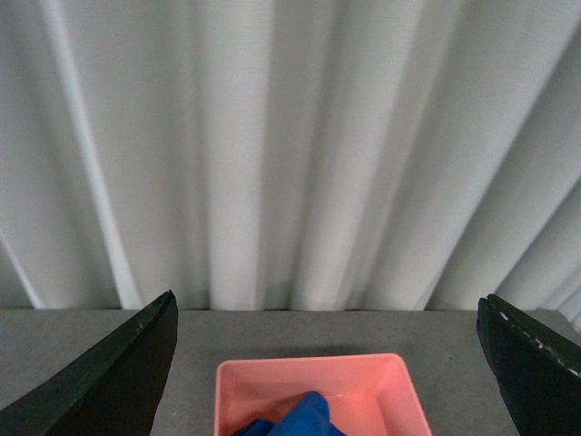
Do the fingers need to come up or go down in the wrist cam's view to aim at the blue towel near (x=307, y=418)? Use a full sentence.
=> To line up on the blue towel near (x=307, y=418), the camera view shows the gripper should go down.
How far forward of the tool tip is the blue towel near (x=307, y=418), along the tool axis? Use a full sentence.
=> Counting only the direction the gripper points, the blue towel near (x=307, y=418) is ahead of the jaw tips by 197 mm.
